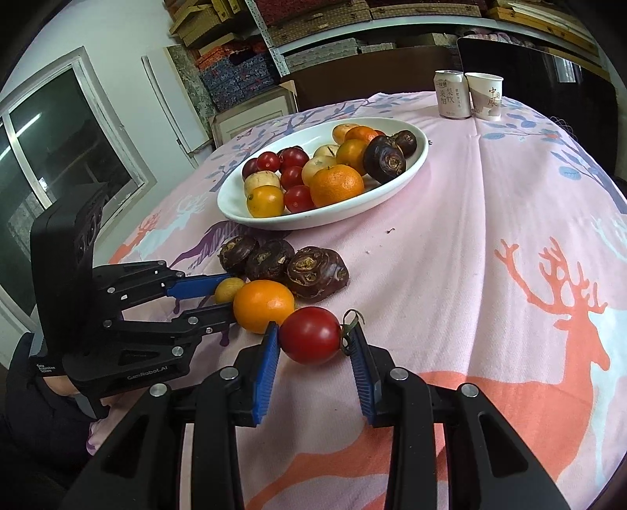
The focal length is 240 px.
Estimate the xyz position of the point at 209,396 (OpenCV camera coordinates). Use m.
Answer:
(-0.033, 0.040, 0.063)

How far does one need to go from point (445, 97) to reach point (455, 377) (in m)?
0.431

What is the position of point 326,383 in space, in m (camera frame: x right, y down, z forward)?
(0.006, 0.063, 0.121)

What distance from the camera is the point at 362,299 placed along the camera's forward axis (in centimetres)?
15.4

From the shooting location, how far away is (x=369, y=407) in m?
0.068

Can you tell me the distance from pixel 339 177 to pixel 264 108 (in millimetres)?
1293

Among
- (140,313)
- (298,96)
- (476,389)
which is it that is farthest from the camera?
(298,96)

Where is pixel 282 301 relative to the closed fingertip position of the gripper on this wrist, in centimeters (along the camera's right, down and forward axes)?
(-2.2, -1.5, 2.4)

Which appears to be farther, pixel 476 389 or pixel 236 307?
pixel 236 307

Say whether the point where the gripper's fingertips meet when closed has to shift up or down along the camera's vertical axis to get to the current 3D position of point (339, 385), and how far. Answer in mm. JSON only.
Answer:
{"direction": "down", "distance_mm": 26}

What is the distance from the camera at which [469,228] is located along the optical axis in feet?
0.513

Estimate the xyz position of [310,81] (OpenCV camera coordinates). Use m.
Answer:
(-0.022, -0.970, 0.987)

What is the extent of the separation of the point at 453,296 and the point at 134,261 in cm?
44.1

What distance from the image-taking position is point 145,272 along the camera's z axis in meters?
0.169

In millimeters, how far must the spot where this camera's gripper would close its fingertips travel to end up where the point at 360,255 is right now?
77

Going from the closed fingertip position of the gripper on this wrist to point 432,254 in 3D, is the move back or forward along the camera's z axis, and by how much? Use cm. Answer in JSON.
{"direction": "forward", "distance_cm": 2.7}

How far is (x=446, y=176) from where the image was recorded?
0.691 ft

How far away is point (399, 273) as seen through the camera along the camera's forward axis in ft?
0.516

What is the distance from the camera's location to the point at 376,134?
23.6 cm

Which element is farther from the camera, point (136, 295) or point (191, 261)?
point (191, 261)

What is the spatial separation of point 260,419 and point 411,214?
0.187 meters

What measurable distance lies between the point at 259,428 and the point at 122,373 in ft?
0.268

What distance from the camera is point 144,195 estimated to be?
1086 millimetres

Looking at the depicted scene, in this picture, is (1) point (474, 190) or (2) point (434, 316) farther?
(1) point (474, 190)

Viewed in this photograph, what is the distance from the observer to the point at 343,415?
0.344 feet

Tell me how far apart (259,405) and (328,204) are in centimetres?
15.8

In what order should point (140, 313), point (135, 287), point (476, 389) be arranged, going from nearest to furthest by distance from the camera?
1. point (476, 389)
2. point (135, 287)
3. point (140, 313)
